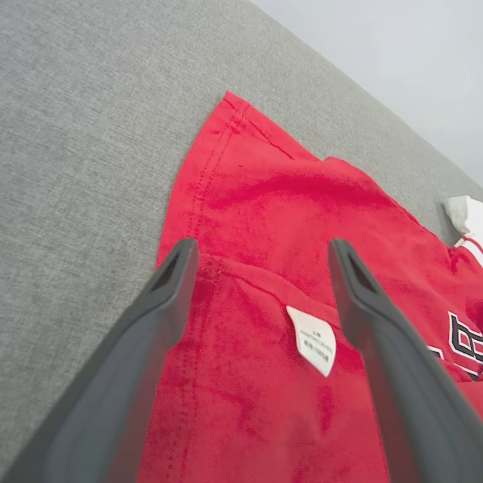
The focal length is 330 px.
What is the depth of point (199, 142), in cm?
18.3
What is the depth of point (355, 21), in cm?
48.0
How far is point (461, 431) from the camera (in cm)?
5.2
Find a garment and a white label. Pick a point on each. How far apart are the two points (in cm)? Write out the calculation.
Garment: at (259, 421), depth ≈ 13.5 cm
White label: at (315, 336), depth ≈ 15.4 cm
Difference across the image ≈ 4.0 cm
Depth difference = 15.4 - 13.5 = 1.9 cm
Distance = √(difference across the image² + depth difference²) = √(4.0² + 1.9²) = 4.4 cm
